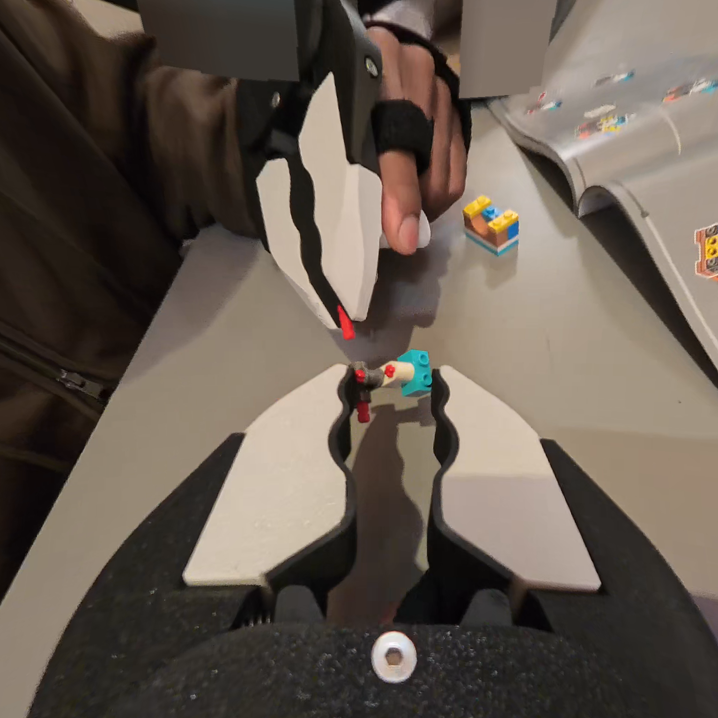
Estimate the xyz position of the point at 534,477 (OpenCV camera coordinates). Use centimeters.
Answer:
(3.9, 2.7, 7.8)

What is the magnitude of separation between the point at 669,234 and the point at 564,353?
68 millimetres

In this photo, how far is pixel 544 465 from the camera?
0.081 meters

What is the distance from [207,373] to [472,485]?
0.738 ft

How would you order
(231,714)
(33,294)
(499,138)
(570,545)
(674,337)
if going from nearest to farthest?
(231,714) → (570,545) → (674,337) → (33,294) → (499,138)

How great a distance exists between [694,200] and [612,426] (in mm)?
113

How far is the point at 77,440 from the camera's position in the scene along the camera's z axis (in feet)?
0.894

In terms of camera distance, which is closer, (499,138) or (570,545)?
(570,545)

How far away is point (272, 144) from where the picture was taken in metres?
0.190

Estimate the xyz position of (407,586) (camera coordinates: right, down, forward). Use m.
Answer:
(0.020, 0.092, 0.142)

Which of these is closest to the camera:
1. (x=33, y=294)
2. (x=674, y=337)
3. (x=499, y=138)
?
(x=674, y=337)

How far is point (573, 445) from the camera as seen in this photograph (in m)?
0.150

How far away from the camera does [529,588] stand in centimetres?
5.7

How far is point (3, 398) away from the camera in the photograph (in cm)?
24.5

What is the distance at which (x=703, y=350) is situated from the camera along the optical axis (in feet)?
0.501

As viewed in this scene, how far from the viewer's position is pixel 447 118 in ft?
0.682

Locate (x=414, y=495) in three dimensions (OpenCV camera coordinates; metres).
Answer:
(0.026, 0.063, 0.163)

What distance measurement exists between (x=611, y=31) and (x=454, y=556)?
0.468 m

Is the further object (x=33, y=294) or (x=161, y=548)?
(x=33, y=294)

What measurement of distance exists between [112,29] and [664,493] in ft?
7.398

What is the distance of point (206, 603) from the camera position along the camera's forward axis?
58mm

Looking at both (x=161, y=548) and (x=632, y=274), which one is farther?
(x=632, y=274)
